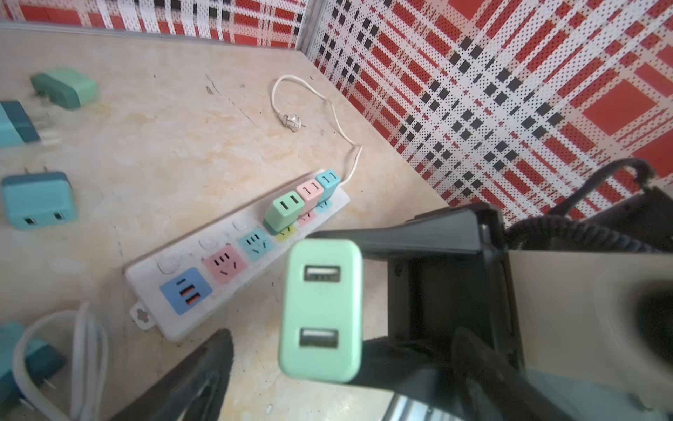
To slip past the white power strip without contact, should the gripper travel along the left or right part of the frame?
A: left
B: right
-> B
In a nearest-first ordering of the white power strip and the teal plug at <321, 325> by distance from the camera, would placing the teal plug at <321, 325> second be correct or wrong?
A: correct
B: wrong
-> B
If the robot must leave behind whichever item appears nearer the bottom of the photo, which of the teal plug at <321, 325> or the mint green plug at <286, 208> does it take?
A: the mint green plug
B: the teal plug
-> A
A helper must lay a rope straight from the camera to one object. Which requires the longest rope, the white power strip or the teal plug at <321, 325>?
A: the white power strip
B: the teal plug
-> A
